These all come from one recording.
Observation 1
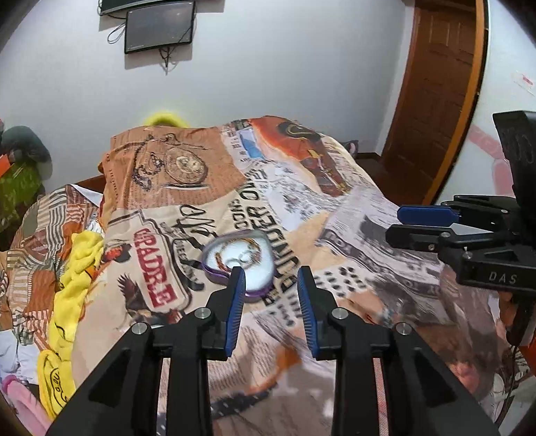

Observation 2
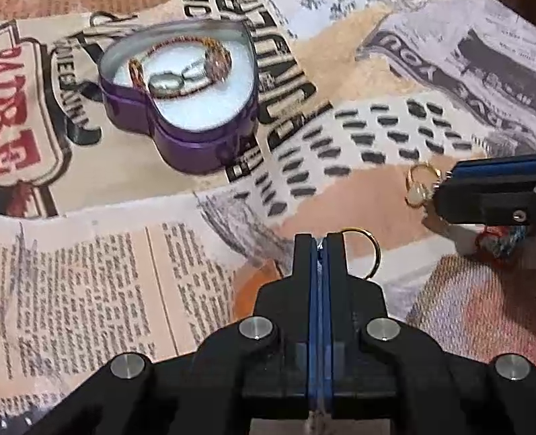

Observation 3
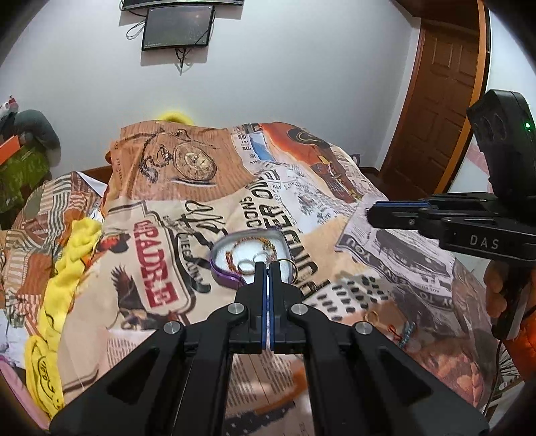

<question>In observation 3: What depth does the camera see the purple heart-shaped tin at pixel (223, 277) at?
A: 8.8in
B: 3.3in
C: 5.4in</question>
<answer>A</answer>
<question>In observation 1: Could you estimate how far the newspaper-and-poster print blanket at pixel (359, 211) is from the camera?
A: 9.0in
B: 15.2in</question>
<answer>B</answer>
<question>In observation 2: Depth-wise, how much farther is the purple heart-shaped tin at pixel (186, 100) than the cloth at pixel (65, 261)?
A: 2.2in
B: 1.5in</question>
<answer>B</answer>
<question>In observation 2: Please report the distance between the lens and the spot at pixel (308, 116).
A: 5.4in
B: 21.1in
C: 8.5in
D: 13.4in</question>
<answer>C</answer>
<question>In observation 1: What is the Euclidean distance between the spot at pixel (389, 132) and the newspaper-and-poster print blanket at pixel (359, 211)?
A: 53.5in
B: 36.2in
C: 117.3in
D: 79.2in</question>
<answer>D</answer>
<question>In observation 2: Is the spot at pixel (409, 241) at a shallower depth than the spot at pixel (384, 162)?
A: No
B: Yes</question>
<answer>B</answer>
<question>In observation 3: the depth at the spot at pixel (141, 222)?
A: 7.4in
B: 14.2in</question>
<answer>B</answer>
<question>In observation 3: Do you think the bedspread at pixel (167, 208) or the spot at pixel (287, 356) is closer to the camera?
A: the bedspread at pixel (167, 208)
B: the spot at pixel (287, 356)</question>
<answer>B</answer>
